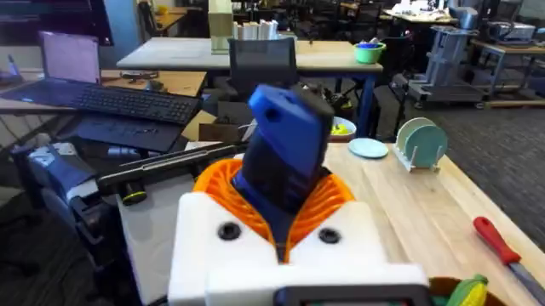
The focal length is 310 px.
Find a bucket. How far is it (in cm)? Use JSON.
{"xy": [368, 51], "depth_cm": 241.9}
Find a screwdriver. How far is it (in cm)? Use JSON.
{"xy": [509, 257], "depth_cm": 55.8}
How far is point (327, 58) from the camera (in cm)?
250.0
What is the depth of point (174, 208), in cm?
28.6
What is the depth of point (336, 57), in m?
2.538
